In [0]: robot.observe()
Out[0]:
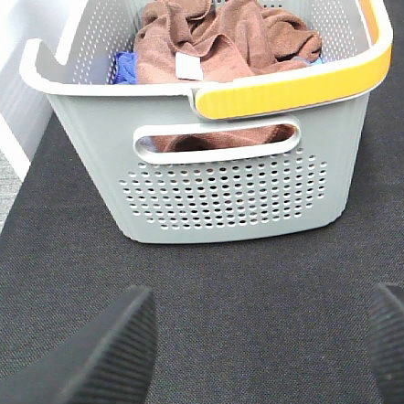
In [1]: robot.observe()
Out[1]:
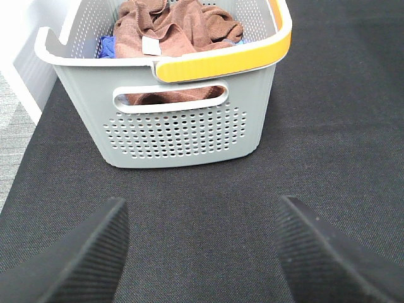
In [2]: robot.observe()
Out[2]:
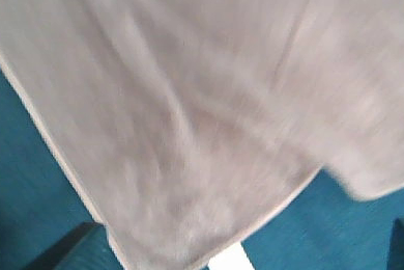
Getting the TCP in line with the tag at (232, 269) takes 0 inches to the left and 7 inches down.
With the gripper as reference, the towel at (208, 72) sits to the left.
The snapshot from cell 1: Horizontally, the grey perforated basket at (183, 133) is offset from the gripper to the left.
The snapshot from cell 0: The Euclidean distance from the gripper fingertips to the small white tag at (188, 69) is 15 inches.
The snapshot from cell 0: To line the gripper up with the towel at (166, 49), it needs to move 4 inches to the left.
